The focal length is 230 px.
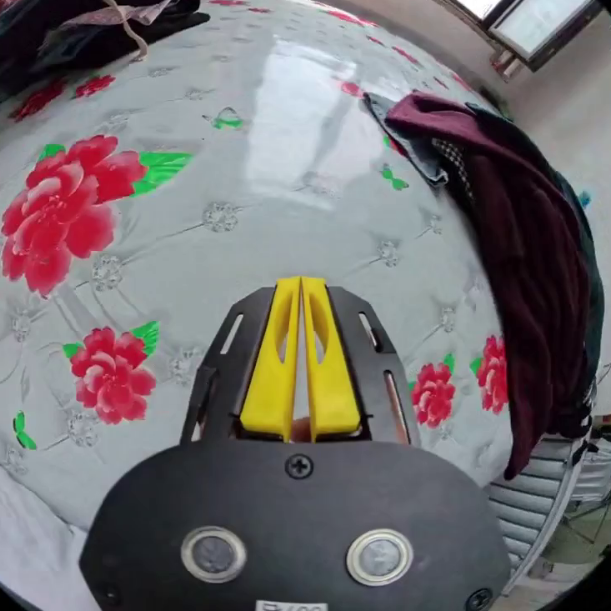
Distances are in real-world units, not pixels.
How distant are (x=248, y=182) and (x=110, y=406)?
269mm

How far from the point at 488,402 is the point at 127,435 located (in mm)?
469

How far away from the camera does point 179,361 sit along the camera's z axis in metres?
0.182

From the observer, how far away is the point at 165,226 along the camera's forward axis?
0.198m

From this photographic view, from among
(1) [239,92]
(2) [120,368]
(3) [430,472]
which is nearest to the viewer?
(3) [430,472]

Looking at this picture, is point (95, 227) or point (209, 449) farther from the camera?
point (95, 227)

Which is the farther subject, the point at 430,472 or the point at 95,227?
the point at 95,227

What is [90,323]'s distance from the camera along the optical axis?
0.159 m

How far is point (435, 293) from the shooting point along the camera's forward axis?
29.0 cm

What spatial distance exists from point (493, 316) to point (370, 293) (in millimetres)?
266

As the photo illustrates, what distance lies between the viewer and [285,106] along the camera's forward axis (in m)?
0.279

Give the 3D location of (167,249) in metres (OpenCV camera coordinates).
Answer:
(-0.133, -0.052, 0.195)

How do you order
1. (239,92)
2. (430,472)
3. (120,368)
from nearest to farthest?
(430,472) → (120,368) → (239,92)

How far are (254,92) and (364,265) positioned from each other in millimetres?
325

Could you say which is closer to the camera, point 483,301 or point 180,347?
point 180,347

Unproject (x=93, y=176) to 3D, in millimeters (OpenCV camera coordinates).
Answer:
(-250, -148, 176)

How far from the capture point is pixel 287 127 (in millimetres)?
269

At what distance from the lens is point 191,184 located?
0.699 feet

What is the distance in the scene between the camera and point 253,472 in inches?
1.78

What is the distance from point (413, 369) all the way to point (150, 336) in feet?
0.909

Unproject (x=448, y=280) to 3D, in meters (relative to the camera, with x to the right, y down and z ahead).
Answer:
(0.210, -0.033, 0.305)

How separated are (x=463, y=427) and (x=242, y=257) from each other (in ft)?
1.198

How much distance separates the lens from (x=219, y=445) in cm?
4.9
